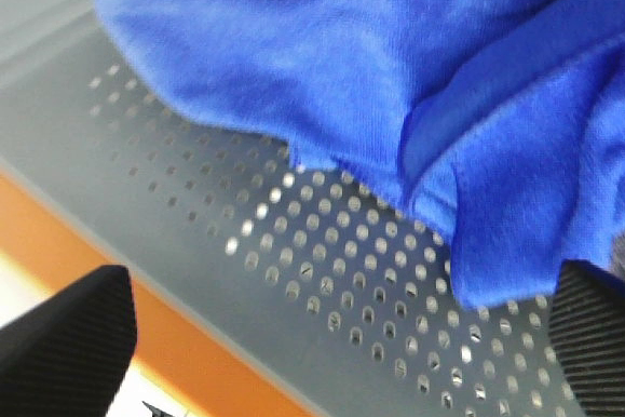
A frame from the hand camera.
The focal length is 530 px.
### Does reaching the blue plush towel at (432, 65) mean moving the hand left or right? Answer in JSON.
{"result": "right"}

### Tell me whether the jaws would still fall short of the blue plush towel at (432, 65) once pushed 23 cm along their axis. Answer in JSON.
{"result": false}

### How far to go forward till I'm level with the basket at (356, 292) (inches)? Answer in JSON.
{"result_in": 3.3}

